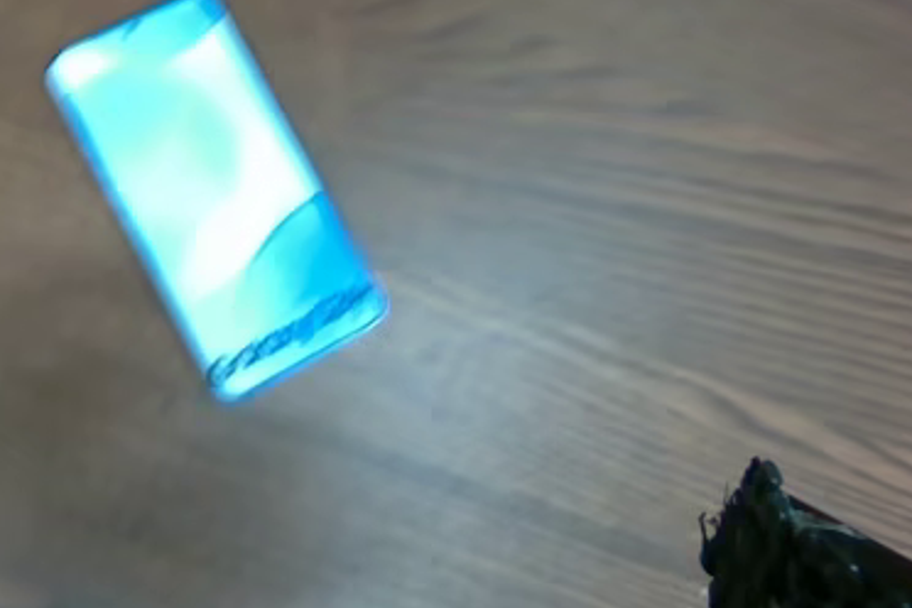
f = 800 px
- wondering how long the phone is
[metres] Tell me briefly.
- About 0.156 m.
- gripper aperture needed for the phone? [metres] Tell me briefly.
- roughly 0.075 m
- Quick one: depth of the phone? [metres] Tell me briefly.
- Estimated at 0.319 m.
